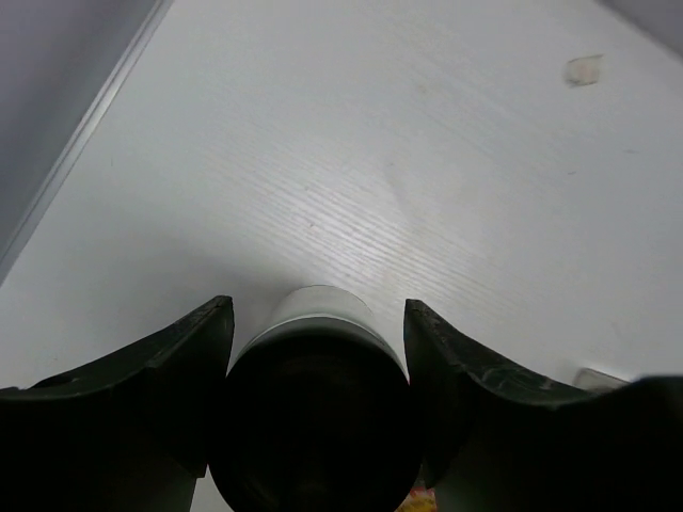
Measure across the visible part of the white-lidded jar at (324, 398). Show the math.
Real size ≈ 4.9 cm
Edge pixels: (224, 398), (407, 398)
Size in pixels = 407 − 224 = 183 px
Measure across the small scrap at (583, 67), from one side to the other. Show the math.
Real size ≈ 2.1 cm
Edge pixels: (583, 57), (583, 85)
Size in pixels = 85 − 57 = 28 px
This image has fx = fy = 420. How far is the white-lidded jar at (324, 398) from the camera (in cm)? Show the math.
Distance from the camera = focal length × real size ÷ size in pixels = 420 × 4.9 ÷ 183 = 11.2 cm
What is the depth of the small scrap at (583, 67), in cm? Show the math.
Distance from the camera = focal length × real size ÷ size in pixels = 420 × 2.1 ÷ 28 = 31.5 cm
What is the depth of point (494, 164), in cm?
29.7
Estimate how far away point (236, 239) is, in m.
0.28
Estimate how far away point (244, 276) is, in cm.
27.9
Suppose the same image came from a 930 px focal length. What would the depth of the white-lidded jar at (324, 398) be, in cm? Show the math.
Distance from the camera = focal length × real size ÷ size in pixels = 930 × 4.9 ÷ 183 = 24.9 cm
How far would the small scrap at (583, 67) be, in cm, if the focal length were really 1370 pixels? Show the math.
Distance from the camera = focal length × real size ÷ size in pixels = 1370 × 2.1 ÷ 28 = 102.8 cm
